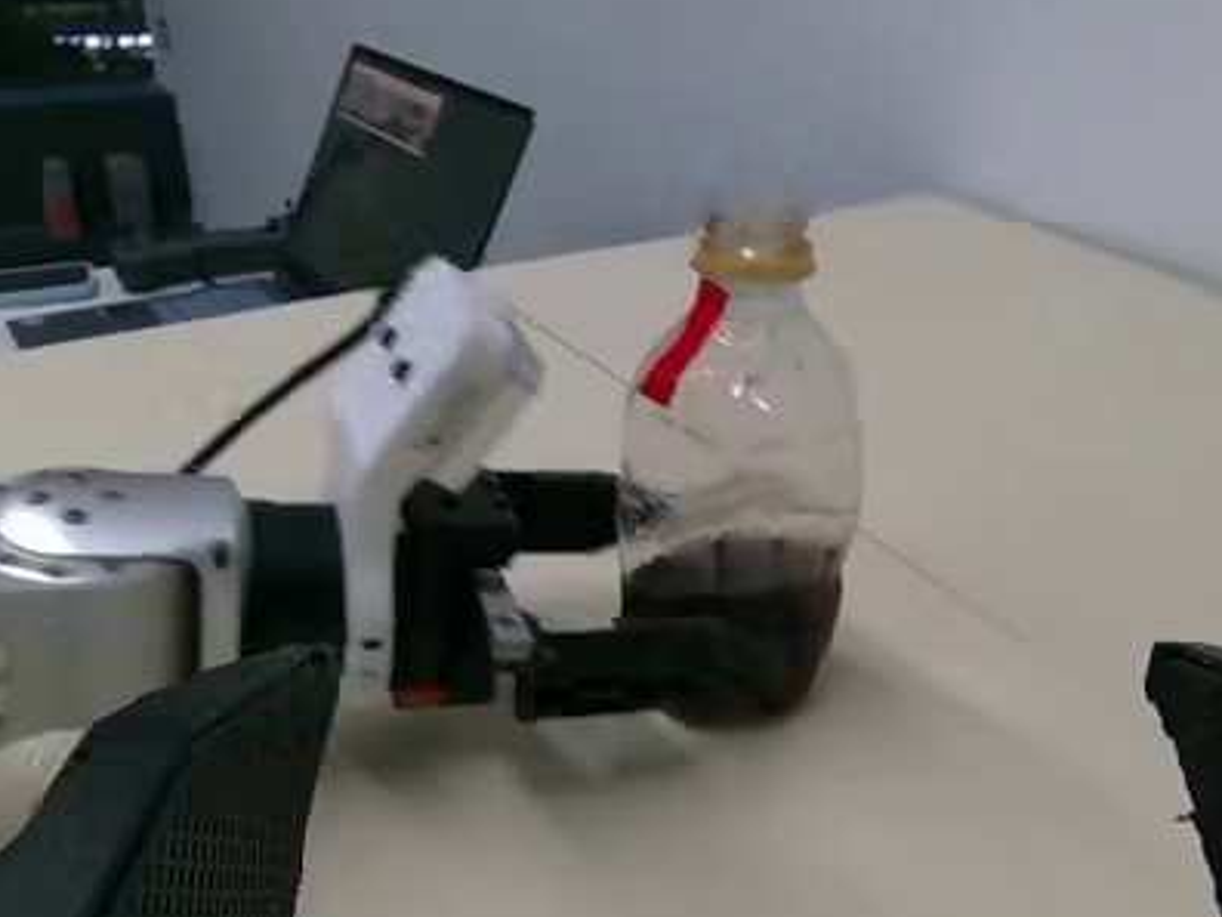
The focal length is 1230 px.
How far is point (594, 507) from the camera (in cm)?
37.5
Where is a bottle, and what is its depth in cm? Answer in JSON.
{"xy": [742, 430], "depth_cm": 32.7}
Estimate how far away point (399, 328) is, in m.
0.292
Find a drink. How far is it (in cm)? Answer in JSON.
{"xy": [776, 591], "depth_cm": 34.7}
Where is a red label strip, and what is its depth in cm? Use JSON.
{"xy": [708, 307], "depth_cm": 32.8}
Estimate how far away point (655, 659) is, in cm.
33.3
